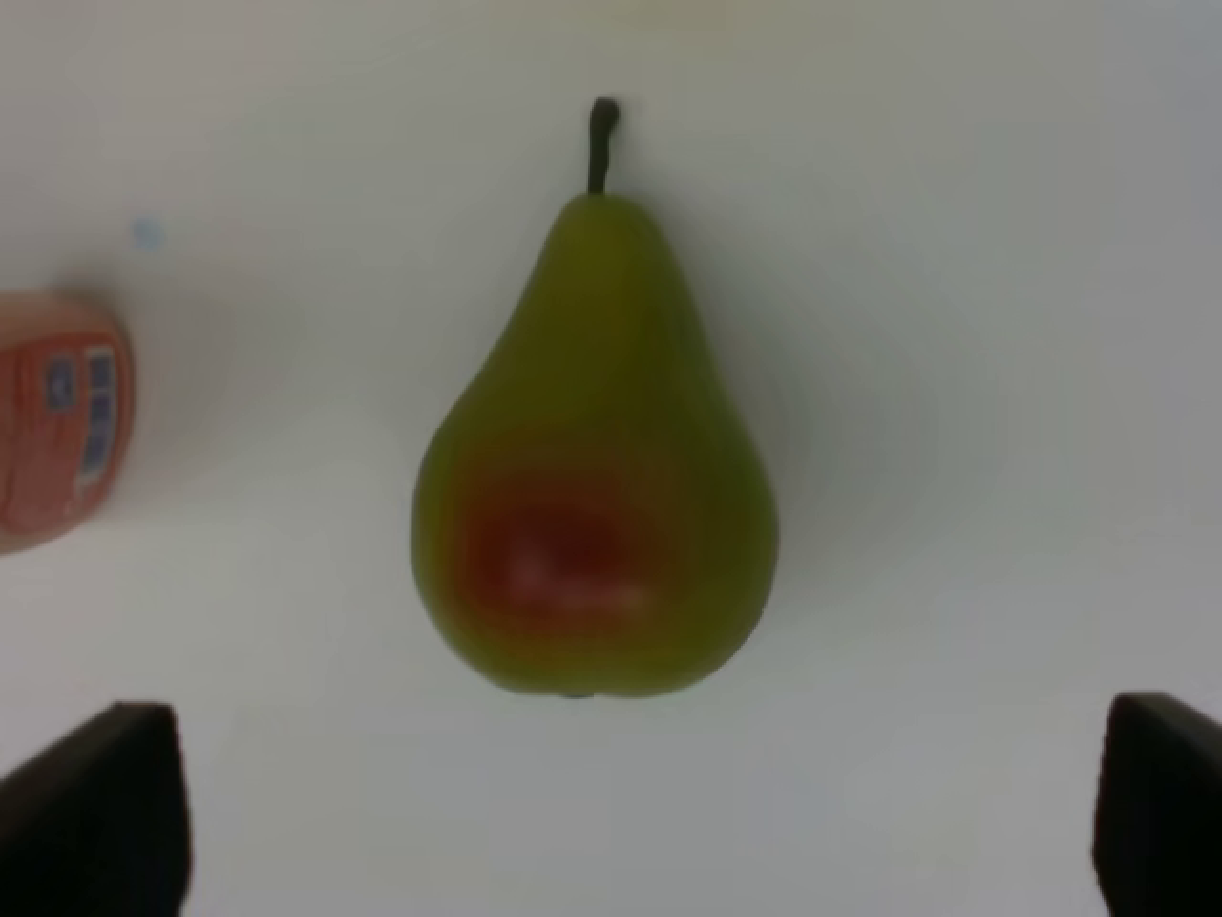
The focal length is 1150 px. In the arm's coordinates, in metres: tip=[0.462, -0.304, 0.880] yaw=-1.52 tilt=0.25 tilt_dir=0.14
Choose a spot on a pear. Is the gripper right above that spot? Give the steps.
Pear: at (592, 480)
Where the gripper would land: (646, 577)
Offset right in the image ≈ -0.009 m
Offset up in the image ≈ 0.016 m
Image right, in the arm's axes = (cos(yaw), sin(yaw)) = (cos(-1.52), sin(-1.52)) = (0.051, -0.999)
Image up, in the arm's axes = (-sin(yaw), cos(yaw)) = (0.999, 0.051)
Move = offset right · image right + offset up · image up = -0.009 · (0.051, -0.999) + 0.016 · (0.999, 0.051) = (0.016, 0.010) m
Goal = tip + move = (0.462, -0.304) + (0.016, 0.010) = (0.478, -0.294) m
Length of the move = √(0.016² + 0.010²) = 0.019 m
Lined up (within 0.02 m)? 0.019 < 0.02, so yes
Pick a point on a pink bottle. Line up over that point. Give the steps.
Pink bottle: at (60, 421)
Where the gripper would land: (646, 577)
Offset right in the image ≈ -0.120 m
Offset up in the image ≈ 0.023 m
Image right, in the arm's axes = (cos(yaw), sin(yaw)) = (cos(-1.52), sin(-1.52)) = (0.051, -0.999)
Image up, in the arm's axes = (-sin(yaw), cos(yaw)) = (0.999, 0.051)
Move = offset right · image right + offset up · image up = -0.120 · (0.051, -0.999) + 0.023 · (0.999, 0.051) = (0.017, 0.121) m
Goal = tip + move = (0.462, -0.304) + (0.017, 0.121) = (0.479, -0.183) m
Length of the move = √(0.017² + 0.121²) = 0.122 m
Already lined up (within 0.02 m)? 0.122 ≥ 0.02, so no
